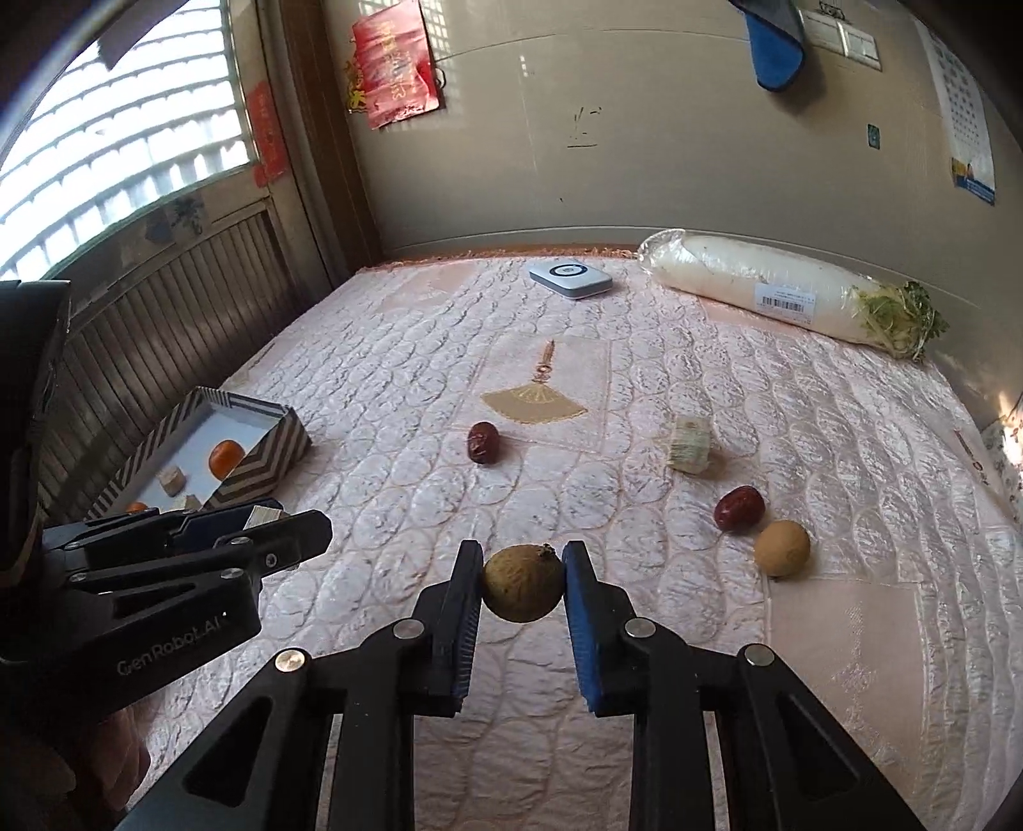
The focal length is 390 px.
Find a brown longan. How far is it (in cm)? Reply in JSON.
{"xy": [522, 581], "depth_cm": 10.4}
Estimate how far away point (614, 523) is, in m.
0.19
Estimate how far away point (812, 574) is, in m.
0.14
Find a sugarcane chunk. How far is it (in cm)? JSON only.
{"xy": [689, 442], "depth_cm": 18.8}
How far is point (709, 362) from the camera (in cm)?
27.5
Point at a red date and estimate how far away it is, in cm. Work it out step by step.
Pixel: (483, 442)
Opposite edges: (484, 421), (484, 464)
Apparent size = 464 − 421 = 43 px
Physical size ≈ 2.7 cm
Distance from the camera = focal length × physical size / apparent size = 390 × 2.7 / 43 = 24.5 cm
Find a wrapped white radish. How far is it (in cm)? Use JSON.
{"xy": [787, 291], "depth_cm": 26.8}
